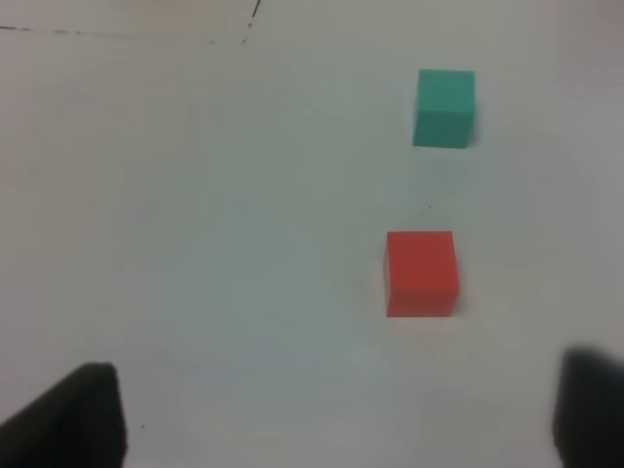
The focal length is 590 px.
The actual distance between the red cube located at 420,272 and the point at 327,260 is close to 0.075 metres.
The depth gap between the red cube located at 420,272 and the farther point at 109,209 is 0.074 metres.
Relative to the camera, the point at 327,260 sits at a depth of 0.408 metres.
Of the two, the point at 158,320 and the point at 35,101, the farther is the point at 35,101.
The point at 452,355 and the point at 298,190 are 0.162 metres apart.
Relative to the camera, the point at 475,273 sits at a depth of 0.403 metres.
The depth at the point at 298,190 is 0.442 metres.
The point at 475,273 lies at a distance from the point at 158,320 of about 0.212 metres.
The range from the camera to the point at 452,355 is 0.369 metres.
